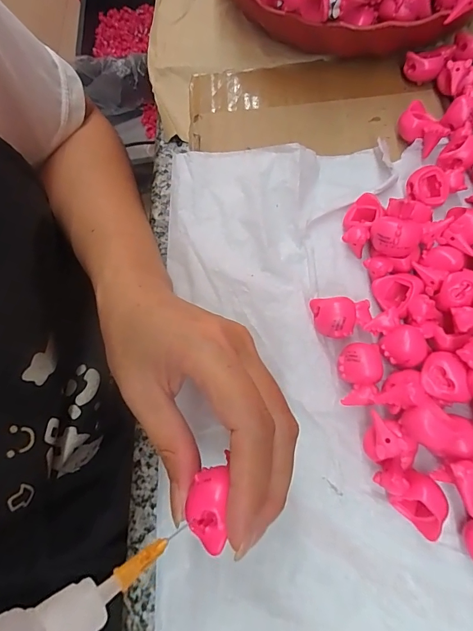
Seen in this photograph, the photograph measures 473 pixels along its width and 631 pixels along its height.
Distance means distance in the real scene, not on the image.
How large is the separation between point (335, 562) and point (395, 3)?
0.323 m

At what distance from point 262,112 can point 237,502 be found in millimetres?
256

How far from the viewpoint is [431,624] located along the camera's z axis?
0.637 feet

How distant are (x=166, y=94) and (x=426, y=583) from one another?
0.347m

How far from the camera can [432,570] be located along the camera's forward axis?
20.1cm

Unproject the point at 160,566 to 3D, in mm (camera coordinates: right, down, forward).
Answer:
(-41, 128, 218)

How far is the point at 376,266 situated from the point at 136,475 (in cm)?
18.2

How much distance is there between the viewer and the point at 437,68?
243 mm

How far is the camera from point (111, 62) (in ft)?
3.189

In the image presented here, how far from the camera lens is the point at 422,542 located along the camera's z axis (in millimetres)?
204

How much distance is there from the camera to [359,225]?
0.226 meters

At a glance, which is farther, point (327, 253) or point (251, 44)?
point (251, 44)

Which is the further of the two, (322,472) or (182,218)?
(182,218)

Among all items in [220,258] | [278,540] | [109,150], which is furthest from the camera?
[109,150]

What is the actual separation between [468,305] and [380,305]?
4.3cm

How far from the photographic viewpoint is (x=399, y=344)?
20.5 centimetres

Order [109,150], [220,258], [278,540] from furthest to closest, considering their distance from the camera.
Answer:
[109,150] > [220,258] > [278,540]

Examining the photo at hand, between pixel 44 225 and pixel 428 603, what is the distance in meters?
0.270

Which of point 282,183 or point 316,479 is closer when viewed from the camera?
point 316,479

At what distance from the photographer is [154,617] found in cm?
21.6

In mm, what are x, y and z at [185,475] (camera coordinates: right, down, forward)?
(-21, 61, 160)

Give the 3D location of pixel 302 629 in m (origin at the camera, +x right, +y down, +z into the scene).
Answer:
(0.030, 0.143, 0.199)

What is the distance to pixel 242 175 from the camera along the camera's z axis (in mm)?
254
